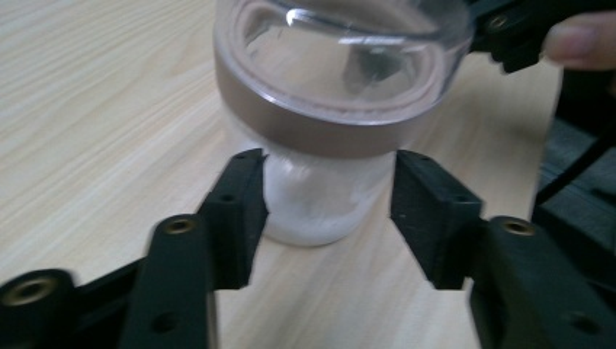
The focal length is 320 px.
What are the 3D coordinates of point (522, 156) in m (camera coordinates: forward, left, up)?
(0.219, -0.149, 0.013)

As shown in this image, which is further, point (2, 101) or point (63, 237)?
point (2, 101)

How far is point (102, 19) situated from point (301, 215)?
22.6cm

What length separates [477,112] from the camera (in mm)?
237

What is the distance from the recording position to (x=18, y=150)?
0.168 m

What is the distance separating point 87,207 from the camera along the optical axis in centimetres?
15.6

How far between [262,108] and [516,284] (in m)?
0.090

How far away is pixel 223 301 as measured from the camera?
0.141 m

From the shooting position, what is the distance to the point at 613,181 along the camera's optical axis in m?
1.145

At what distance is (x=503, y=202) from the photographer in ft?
0.634

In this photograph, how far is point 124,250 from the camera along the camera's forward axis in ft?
0.483

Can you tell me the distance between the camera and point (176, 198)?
16.5cm

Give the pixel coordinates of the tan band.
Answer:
(320,131)

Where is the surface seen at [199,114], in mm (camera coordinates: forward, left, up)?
(200, 69, 39)

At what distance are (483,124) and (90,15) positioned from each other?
30.8 cm

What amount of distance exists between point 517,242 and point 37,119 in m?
0.236

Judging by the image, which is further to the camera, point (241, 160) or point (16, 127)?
point (16, 127)

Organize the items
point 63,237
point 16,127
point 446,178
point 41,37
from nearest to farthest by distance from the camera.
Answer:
point 446,178 → point 63,237 → point 16,127 → point 41,37
